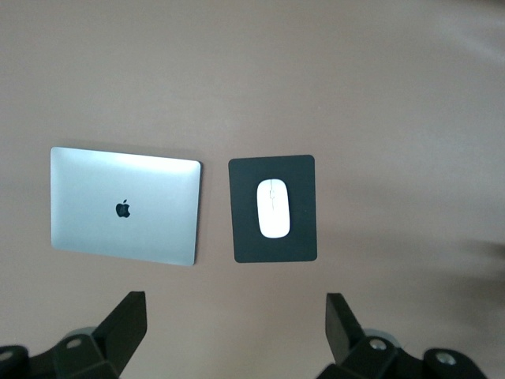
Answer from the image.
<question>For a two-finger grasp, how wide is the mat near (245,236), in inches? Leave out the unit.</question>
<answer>6.5</answer>
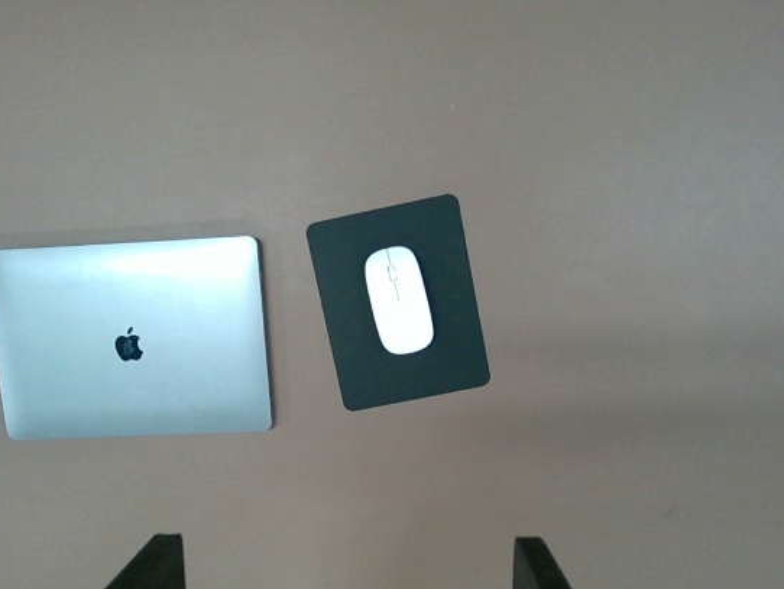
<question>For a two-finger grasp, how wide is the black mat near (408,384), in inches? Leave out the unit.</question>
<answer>6.4</answer>
